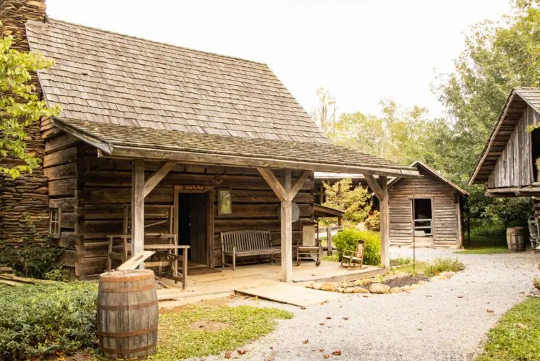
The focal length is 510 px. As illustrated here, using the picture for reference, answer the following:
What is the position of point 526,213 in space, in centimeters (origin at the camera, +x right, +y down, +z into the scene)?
(1107, 140, 2216)

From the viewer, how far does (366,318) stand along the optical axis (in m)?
8.25

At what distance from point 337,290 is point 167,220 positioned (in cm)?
424

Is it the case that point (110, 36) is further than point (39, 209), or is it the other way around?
point (110, 36)

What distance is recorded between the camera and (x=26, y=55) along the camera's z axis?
8.02m

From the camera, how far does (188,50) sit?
16.4 meters

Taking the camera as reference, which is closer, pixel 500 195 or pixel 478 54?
pixel 500 195

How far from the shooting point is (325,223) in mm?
24543

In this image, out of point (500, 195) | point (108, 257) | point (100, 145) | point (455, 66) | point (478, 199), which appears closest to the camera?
point (100, 145)

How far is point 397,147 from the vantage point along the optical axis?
53674 mm

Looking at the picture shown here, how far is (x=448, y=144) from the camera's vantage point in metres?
26.9

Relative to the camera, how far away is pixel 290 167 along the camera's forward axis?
11.2 meters

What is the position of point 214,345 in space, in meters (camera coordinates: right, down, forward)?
(-0.71, 2.11, 6.69)

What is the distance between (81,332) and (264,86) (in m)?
11.7

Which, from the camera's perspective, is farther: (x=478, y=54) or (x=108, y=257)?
(x=478, y=54)

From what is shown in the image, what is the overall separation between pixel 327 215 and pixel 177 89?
7343mm

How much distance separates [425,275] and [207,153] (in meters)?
6.98

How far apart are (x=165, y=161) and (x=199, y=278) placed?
305cm

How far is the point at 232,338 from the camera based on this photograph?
23.0 ft

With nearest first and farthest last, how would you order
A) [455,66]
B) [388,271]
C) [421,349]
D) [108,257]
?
[421,349] < [108,257] < [388,271] < [455,66]

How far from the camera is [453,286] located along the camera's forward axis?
11459 millimetres

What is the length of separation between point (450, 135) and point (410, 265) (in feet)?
45.1

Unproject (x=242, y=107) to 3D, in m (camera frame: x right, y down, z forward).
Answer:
(-0.79, -2.13, 14.74)
